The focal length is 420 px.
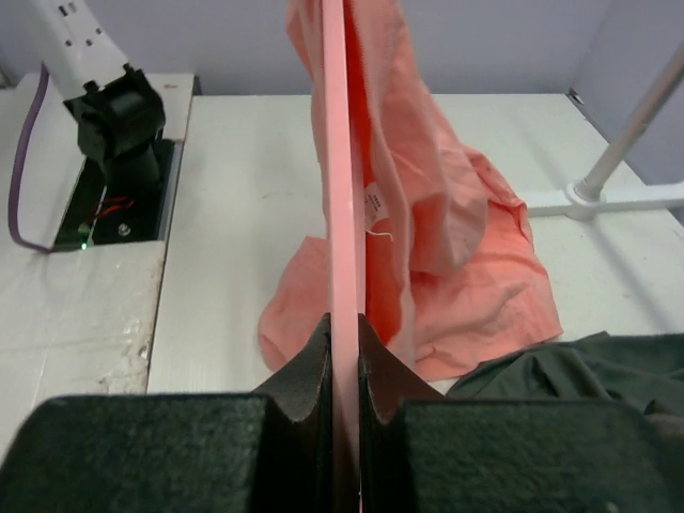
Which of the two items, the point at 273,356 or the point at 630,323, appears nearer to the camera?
the point at 273,356

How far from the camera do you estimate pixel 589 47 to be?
79.8cm

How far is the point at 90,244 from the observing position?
0.480m

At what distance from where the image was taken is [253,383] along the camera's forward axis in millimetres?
397

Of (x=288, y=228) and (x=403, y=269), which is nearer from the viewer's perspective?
(x=403, y=269)

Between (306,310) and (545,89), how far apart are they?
0.741 m

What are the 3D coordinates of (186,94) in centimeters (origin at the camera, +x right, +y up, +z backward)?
(-27.2, 27.9, -69.1)

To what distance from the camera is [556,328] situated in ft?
1.493

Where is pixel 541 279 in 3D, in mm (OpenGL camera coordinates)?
(218, -19, -479)

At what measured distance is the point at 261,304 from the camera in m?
0.454

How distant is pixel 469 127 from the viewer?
28.13 inches

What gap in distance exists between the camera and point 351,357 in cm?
10.5

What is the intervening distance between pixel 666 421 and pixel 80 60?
575mm

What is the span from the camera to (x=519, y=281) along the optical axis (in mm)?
461

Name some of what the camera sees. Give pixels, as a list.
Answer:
- hanger bar [340,192]

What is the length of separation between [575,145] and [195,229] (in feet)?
2.044

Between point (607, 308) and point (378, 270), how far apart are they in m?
0.393

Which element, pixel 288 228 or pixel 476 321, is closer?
pixel 476 321
